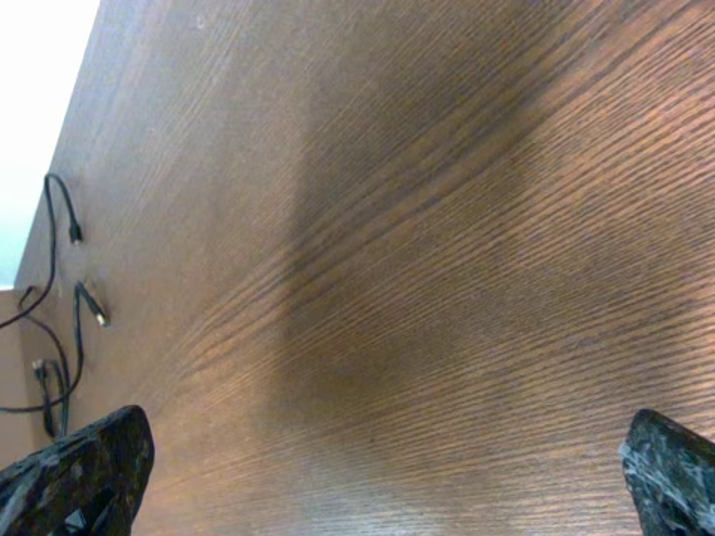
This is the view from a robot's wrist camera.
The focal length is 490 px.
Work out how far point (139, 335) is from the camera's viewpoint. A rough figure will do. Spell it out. four hundred seventy-six millimetres
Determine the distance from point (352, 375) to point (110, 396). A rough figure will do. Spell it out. four hundred twenty-five millimetres
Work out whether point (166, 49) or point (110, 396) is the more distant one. point (110, 396)
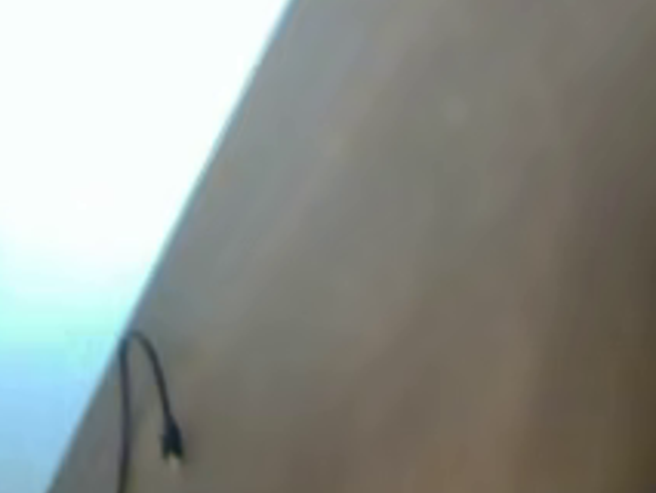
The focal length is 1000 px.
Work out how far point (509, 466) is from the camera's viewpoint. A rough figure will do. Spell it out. three hundred thirty-six millimetres
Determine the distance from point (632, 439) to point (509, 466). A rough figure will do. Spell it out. sixty-four millimetres
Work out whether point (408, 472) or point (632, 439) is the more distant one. point (408, 472)
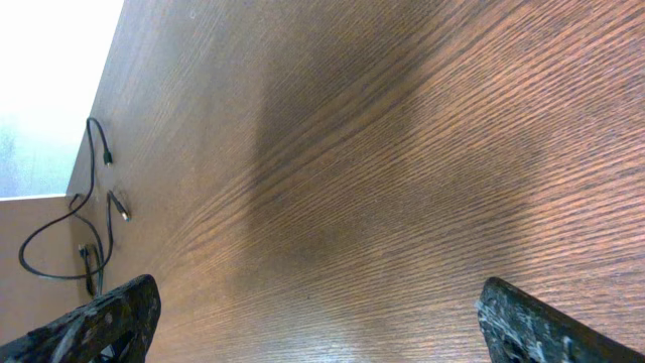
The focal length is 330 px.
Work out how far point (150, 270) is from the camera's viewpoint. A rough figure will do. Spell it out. four hundred sixty-nine millimetres
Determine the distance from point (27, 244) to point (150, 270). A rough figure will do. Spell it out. six hundred eighty-four millimetres
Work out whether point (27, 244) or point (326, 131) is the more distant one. point (27, 244)
